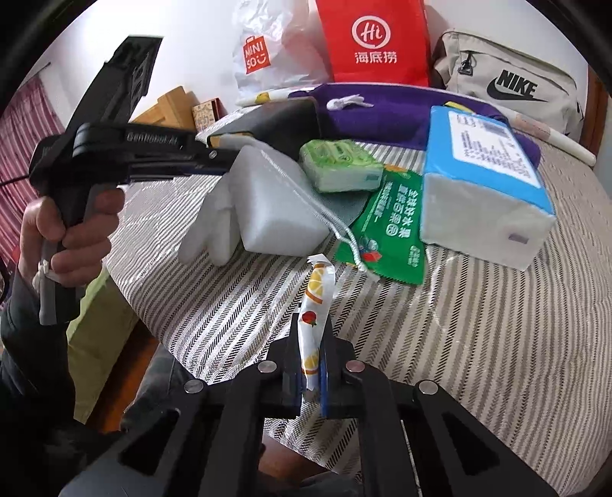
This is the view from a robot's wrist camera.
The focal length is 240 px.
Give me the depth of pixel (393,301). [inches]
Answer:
about 5.2 inches
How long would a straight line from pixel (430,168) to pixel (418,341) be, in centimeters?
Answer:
about 9.6 centimeters
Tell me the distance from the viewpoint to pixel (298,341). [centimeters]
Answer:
about 9.6 centimeters
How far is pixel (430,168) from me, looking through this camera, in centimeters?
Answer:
about 11.2 centimeters
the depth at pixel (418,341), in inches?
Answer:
about 4.5 inches
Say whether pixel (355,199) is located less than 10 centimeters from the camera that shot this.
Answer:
no
